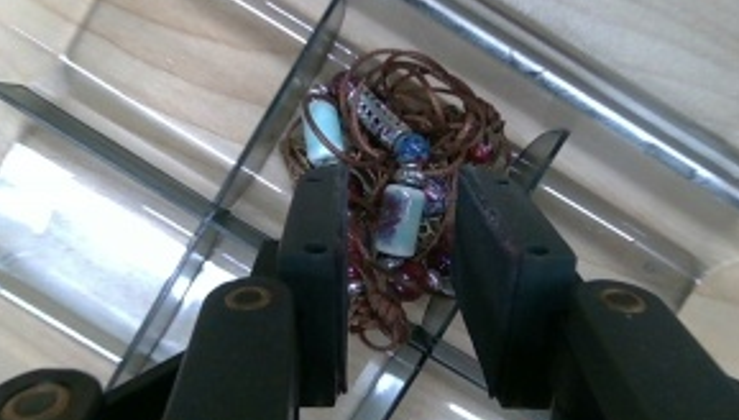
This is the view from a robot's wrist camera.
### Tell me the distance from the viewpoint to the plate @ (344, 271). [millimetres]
I don't see any plate in this image.

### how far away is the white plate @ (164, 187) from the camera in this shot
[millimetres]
I can't find the white plate in this picture.

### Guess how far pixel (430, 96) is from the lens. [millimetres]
The depth is 132 millimetres.

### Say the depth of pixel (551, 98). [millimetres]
148 millimetres, roughly.

